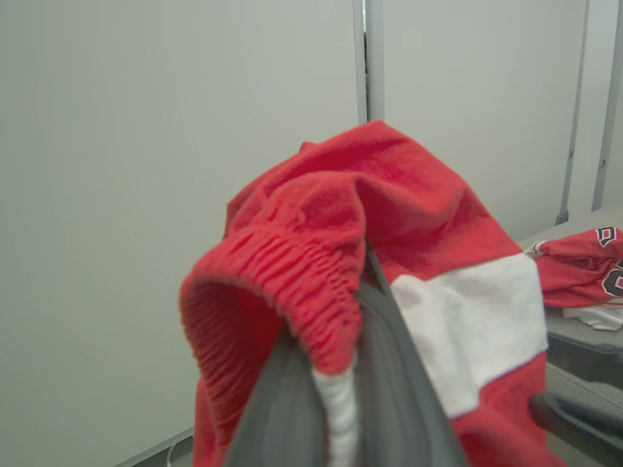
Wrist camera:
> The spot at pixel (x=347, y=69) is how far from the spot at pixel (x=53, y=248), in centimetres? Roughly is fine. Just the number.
62
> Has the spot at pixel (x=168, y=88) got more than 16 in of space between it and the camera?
Yes.
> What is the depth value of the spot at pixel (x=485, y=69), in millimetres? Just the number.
855
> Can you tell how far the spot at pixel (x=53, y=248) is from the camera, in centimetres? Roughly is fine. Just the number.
52
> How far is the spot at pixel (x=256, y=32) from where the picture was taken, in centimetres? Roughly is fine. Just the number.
57
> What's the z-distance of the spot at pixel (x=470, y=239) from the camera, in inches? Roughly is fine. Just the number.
5
